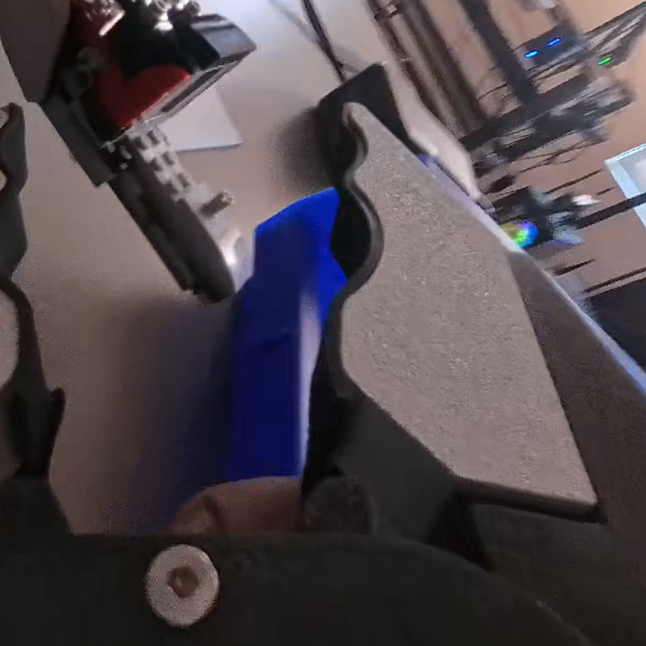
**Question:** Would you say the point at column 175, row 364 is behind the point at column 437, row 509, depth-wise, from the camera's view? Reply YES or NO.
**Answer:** YES

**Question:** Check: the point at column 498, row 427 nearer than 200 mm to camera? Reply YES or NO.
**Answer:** YES

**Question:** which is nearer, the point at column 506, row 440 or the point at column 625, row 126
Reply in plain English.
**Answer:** In the comparison between the point at column 506, row 440 and the point at column 625, row 126, the closer to the camera is the point at column 506, row 440.

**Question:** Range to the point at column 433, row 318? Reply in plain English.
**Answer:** The distance between the lens and the point at column 433, row 318 is 89 mm.

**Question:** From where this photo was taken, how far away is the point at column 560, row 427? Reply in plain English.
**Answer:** Measured from the camera, the point at column 560, row 427 is 81 mm away.

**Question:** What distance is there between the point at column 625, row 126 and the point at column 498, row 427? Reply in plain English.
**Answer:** The 3D distance between the point at column 625, row 126 and the point at column 498, row 427 comes to 4041 mm.

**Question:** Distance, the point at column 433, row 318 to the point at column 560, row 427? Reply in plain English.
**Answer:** The real-world distance between the point at column 433, row 318 and the point at column 560, row 427 is approximately 18 mm.

